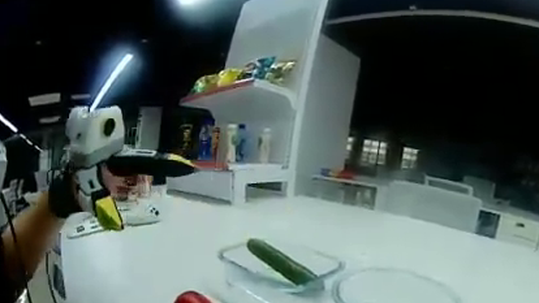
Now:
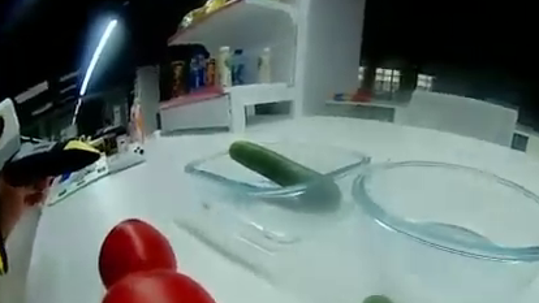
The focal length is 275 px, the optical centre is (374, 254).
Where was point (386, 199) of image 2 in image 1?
[352, 294]
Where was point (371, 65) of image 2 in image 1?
[360, 137]
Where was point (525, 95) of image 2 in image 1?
[502, 170]
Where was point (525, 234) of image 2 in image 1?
out of view
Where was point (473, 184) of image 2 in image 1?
[412, 282]
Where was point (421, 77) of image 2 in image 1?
[406, 150]
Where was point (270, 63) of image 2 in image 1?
[269, 144]
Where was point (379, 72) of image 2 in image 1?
[367, 143]
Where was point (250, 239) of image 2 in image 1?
out of view
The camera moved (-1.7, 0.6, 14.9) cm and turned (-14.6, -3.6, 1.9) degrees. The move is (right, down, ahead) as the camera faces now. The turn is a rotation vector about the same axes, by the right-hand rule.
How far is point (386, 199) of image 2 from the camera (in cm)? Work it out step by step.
In image 1: (352, 294)
Lens distortion: small
Without the rotation = (352, 294) rotated by (14.6, 3.6, -1.9) degrees = (370, 224)
Parallax in y = 224 − 199 = 25 px
Pixels from centre = 224 − 254 = -30 px
Depth = (focal length × move down − pixels from centre × move ahead) / parallax = (275 × 0.6 − (-30) × 14.9) / 25 = (165 − (-447)) / 25 = 612 / 25 = 24.5 cm
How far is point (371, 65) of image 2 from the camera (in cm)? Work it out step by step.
In image 1: (360, 137)
Lens distortion: too large to triangulate
Depth ≈ 314.0 cm
